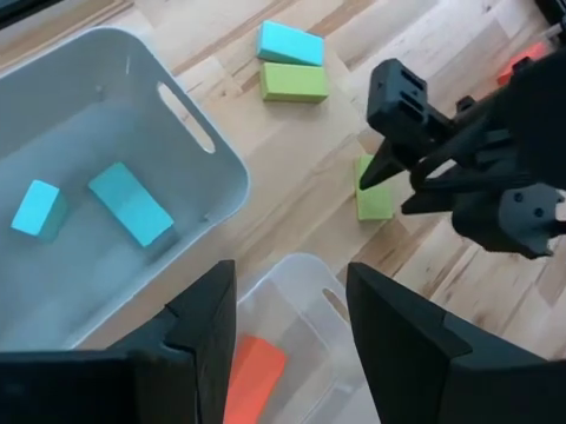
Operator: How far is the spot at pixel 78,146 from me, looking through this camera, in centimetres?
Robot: 27.8 centimetres
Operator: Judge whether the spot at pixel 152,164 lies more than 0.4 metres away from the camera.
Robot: no
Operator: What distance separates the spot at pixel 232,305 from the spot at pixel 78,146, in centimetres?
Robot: 24.4 centimetres
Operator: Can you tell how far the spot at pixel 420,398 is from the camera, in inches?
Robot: 2.6 inches
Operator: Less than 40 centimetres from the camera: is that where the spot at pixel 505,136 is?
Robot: yes
